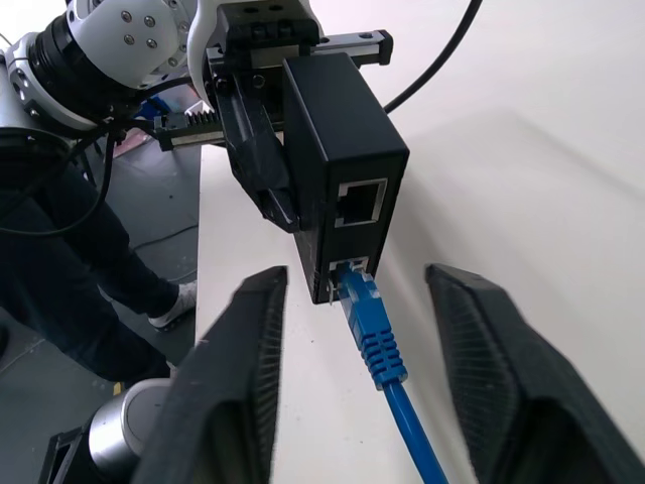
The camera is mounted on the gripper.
- the surface at (112, 132) or the surface at (325, 442) farther away: The surface at (112, 132)
- shallower of the surface at (69, 100) and the surface at (258, 141): The surface at (258, 141)
- estimated depth of the surface at (332, 453): 160 millimetres
- the surface at (639, 191) observed depth: 195 millimetres
